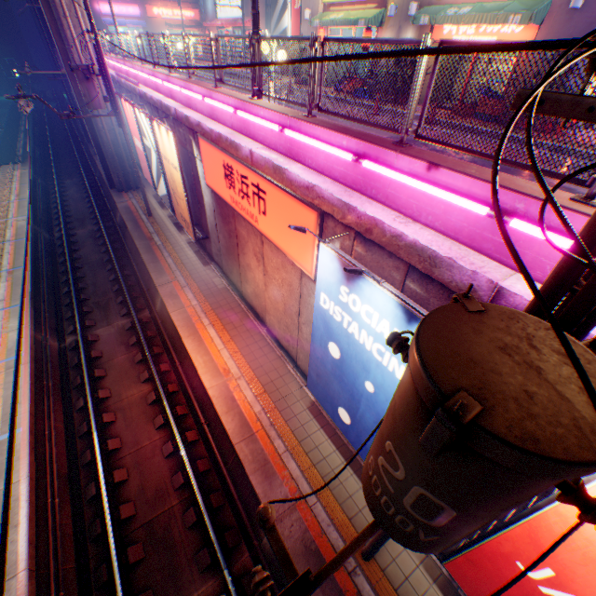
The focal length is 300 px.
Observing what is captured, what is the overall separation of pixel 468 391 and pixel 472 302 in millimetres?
608

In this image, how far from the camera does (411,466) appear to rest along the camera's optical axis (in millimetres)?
1571

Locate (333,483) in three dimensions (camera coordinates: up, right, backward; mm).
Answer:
(-4586, 885, -7355)

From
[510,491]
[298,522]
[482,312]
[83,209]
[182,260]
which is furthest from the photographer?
[83,209]

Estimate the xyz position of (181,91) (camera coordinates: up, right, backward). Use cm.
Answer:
(732, -415, -1058)

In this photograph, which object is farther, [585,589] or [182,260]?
[182,260]

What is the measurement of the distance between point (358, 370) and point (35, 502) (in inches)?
328

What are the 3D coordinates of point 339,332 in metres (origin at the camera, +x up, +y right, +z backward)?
(-0.65, 0.77, -5.54)

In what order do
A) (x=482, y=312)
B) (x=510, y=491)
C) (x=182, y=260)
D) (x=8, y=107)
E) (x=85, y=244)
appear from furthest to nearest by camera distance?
(x=8, y=107)
(x=85, y=244)
(x=182, y=260)
(x=482, y=312)
(x=510, y=491)

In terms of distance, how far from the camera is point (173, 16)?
1594 inches

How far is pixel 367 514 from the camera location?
22.6 feet

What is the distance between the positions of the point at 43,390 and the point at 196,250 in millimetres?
8414

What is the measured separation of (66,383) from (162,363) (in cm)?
332

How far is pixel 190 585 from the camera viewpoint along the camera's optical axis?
22.3 ft

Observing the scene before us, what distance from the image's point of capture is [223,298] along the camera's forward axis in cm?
1248

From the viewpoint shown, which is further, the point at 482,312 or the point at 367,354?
the point at 367,354

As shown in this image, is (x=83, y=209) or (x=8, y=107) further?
(x=8, y=107)

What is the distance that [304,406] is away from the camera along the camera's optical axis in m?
8.89

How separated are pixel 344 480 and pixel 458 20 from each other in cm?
1642

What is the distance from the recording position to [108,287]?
48.2 feet

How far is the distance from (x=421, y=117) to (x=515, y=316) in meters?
4.02

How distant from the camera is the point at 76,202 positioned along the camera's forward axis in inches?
864

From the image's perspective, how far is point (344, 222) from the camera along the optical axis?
509cm
